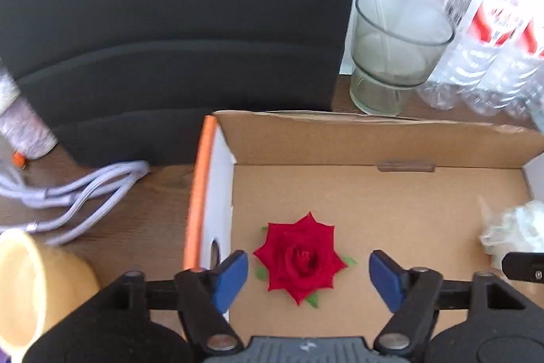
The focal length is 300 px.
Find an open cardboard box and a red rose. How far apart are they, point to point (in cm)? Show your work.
Open cardboard box: at (373, 140), depth ≈ 22.0 cm
Red rose: at (300, 258), depth ≈ 19.2 cm
Gap across the image ≈ 9.9 cm
Depth gap = 22.0 − 19.2 = 2.8 cm
Distance = √(gap across the image² + depth gap²) = √(9.9² + 2.8²) = 10.3 cm
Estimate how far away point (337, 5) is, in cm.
12.6
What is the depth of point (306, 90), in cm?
18.6
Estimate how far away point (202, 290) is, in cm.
8.5
